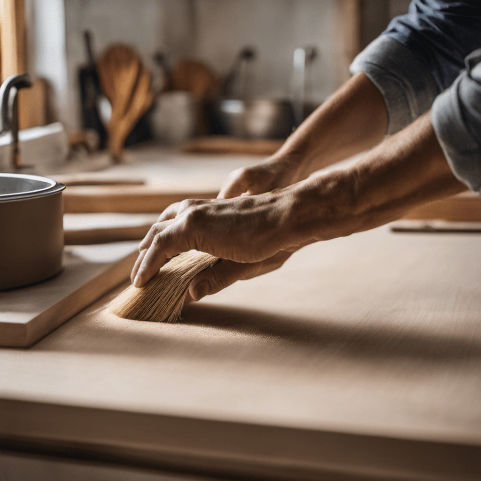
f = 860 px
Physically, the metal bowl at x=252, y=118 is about 0.2m in length.
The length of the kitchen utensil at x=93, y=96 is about 0.3m.
